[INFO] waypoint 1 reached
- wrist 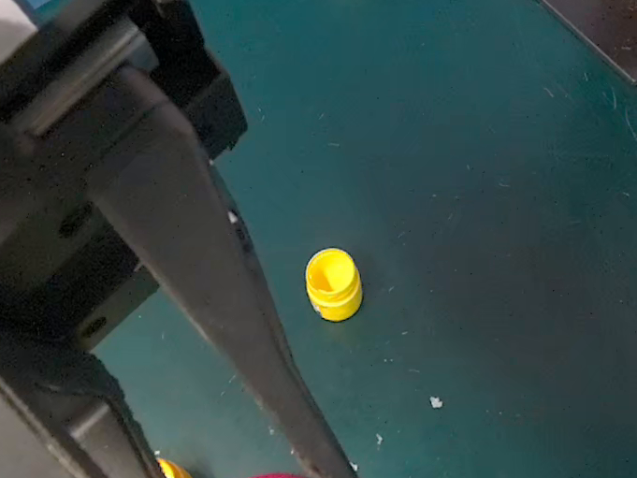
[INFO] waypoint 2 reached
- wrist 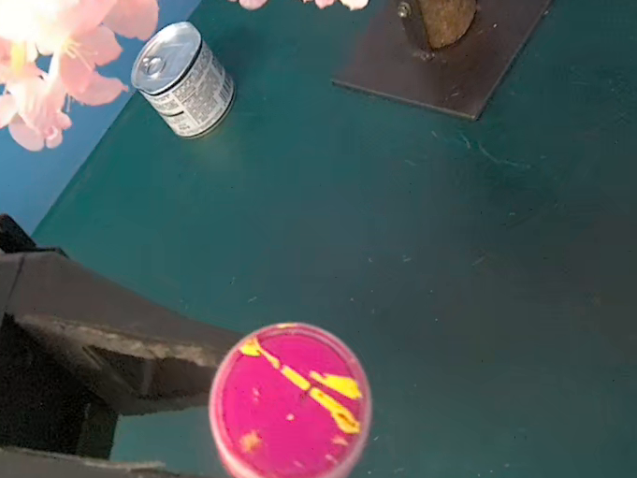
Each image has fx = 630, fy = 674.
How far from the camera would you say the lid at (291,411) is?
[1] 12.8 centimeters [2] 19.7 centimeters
1

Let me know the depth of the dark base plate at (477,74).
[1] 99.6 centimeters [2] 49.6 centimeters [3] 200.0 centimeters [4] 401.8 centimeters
2

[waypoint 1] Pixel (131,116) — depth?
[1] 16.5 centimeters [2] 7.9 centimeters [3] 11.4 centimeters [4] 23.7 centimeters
3

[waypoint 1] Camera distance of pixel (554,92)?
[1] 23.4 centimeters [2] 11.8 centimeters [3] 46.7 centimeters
3

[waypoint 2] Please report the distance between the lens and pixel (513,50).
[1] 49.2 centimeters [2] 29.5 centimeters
1

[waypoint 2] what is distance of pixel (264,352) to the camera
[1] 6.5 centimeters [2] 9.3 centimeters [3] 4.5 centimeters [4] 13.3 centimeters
4

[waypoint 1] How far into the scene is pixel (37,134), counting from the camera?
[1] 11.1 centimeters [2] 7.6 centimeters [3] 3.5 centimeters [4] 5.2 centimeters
1

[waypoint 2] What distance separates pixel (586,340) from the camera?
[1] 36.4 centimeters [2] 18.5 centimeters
1

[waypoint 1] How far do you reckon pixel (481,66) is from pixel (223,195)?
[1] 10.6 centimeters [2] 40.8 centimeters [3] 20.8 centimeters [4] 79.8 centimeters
2

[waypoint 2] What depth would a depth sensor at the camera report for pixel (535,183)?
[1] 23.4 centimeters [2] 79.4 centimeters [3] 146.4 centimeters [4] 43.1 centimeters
4

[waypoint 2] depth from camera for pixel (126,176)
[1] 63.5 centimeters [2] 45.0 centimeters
1

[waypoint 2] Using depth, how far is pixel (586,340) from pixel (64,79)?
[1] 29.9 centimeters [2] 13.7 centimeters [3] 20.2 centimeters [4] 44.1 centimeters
1

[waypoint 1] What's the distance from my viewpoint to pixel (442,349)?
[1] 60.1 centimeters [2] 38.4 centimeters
2

